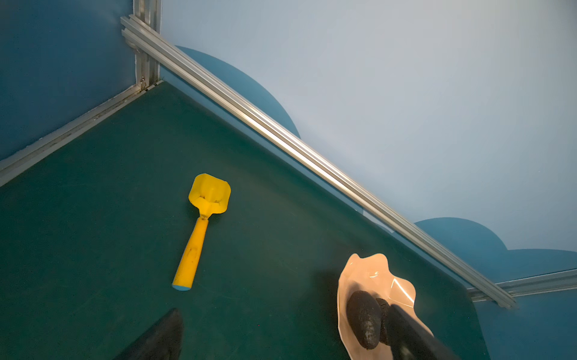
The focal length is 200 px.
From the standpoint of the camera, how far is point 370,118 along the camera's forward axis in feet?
1.399

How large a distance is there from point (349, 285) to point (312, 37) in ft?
1.439

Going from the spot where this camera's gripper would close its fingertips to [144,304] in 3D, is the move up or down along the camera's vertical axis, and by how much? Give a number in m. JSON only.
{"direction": "down", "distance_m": 0.090}

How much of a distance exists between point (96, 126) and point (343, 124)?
0.455 m

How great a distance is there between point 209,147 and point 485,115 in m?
0.532

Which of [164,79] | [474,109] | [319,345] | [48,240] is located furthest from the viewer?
[164,79]

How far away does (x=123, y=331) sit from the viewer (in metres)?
0.236

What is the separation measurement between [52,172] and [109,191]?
6.7cm

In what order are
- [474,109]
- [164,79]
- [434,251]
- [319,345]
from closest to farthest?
[319,345], [474,109], [164,79], [434,251]

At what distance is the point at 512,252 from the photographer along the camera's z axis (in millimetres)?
569

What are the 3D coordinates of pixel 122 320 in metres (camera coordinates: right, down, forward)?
(-0.195, 0.150, 0.239)

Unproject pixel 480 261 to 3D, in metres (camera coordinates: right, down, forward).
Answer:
(0.599, 0.217, 0.620)

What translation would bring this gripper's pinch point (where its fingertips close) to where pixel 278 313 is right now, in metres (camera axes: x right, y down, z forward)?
(-0.014, 0.146, 0.236)

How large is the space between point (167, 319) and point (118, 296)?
0.244 m

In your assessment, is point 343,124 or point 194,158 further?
point 343,124

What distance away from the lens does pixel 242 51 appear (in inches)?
15.71

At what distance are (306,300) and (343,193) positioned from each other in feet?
0.794

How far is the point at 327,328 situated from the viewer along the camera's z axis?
36.1 centimetres

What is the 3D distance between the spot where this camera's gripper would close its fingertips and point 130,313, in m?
0.261

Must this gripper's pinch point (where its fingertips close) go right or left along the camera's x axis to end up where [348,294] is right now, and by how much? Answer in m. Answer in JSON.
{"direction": "right", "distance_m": 0.121}

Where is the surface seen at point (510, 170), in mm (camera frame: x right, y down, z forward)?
(474, -32, 426)

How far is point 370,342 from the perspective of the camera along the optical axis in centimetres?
33.9

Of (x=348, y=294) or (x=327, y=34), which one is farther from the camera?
(x=348, y=294)

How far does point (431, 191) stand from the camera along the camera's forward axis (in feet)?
1.652

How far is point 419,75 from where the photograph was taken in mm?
359

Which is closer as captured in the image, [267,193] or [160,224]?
[160,224]

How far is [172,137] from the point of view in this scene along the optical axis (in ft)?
1.264
